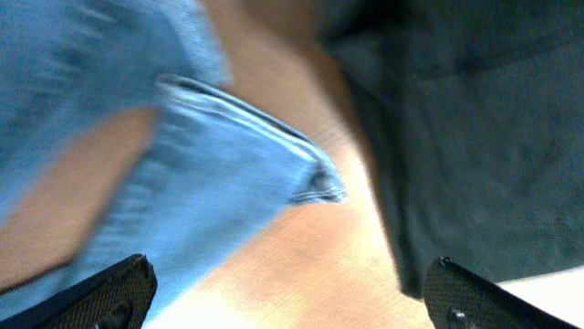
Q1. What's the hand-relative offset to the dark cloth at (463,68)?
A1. 8 cm to the right, 5 cm up, 8 cm forward

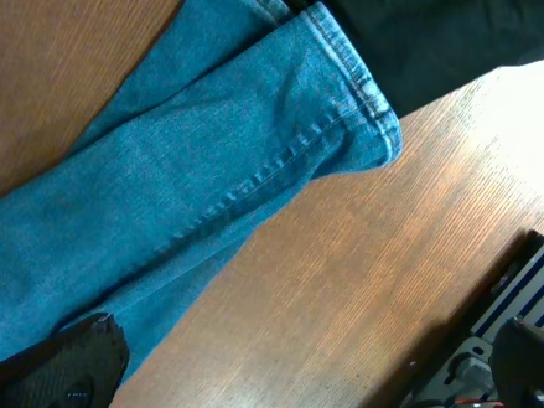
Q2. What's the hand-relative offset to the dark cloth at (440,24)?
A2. 9 cm to the right, 6 cm up, 22 cm forward

